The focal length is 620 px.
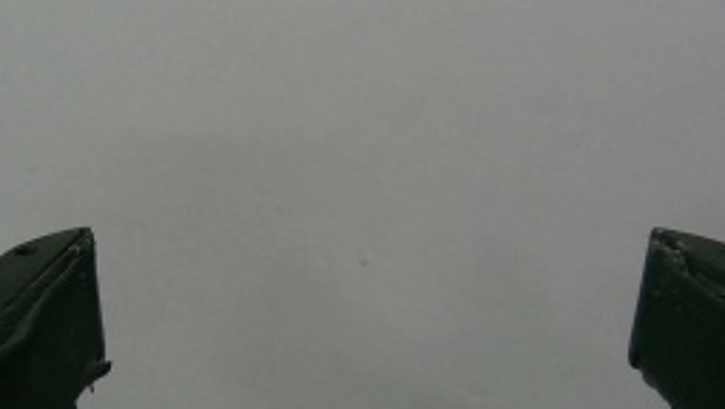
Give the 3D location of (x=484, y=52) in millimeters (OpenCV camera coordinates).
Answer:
(39, -49, 205)

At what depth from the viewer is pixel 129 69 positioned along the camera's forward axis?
18.7 cm

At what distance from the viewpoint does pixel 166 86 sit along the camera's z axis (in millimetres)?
184

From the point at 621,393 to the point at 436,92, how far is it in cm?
9.8

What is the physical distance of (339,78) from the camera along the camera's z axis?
0.192 m

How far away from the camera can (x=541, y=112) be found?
0.628ft

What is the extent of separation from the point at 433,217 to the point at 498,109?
0.046 metres

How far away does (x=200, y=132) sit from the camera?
175 millimetres

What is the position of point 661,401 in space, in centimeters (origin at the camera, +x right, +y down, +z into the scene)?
(6.6, 4.4, 14.2)

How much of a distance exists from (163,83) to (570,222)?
124mm

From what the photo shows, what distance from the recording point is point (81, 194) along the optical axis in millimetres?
159

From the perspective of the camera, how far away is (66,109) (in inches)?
6.89

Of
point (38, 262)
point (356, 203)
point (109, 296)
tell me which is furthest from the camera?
point (356, 203)

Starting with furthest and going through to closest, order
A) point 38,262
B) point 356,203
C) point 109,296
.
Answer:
point 356,203 > point 109,296 > point 38,262

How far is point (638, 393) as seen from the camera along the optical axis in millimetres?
143

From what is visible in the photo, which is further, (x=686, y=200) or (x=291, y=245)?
(x=686, y=200)

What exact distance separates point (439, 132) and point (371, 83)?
2.7 cm

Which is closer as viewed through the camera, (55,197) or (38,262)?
(38,262)

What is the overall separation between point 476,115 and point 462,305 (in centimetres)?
6.4

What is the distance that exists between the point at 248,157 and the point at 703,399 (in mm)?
122

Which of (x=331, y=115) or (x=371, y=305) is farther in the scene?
(x=331, y=115)

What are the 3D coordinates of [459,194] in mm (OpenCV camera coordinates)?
(26, -3, 171)

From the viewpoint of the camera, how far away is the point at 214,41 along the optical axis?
198 millimetres
